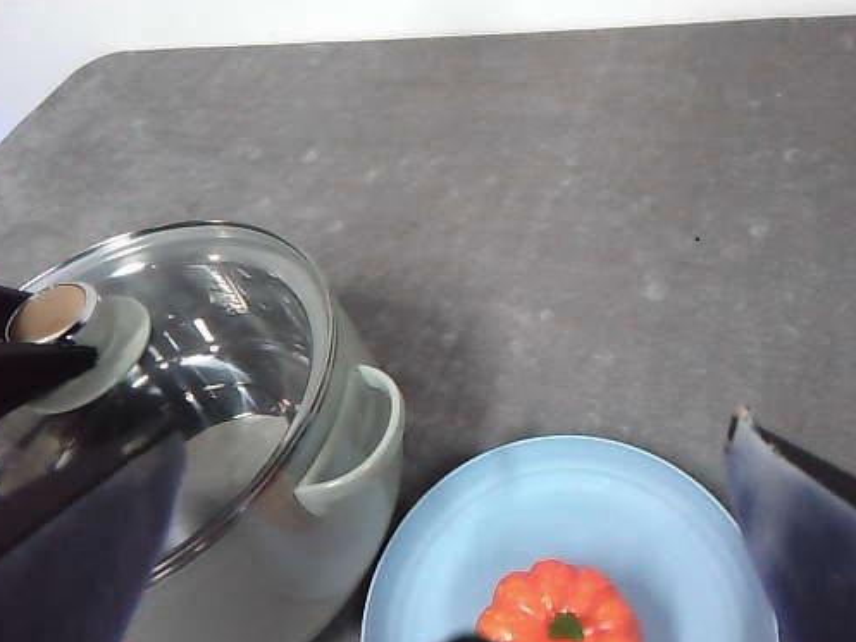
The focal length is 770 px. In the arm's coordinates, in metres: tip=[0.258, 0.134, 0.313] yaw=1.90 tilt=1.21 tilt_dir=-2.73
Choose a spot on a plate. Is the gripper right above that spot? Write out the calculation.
Plate: pixel (651, 515)
Where the gripper would land: below the picture
Error right in the picture ≈ 0.050 m
Error up in the picture ≈ 0.144 m
Picture right, in the arm's axes = (cos(yaw), sin(yaw)) = (cos(1.90), sin(1.90)) = (-0.323, 0.946)
Picture up, in the arm's axes = (-sin(yaw), cos(yaw)) = (-0.946, -0.323)
Move = error right × picture right + error up × picture up = 0.050 × (-0.323, 0.946) + 0.144 × (-0.946, -0.323) = (-0.152, 0.001) m
Goal = tip + move = (0.258, 0.134) + (-0.152, 0.001) = (0.106, 0.135) m
Distance to move = √((-0.152)² + 0.001²) = 0.152 m
Lined up (within 0.02 m)? 0.152 ≥ 0.02, so no
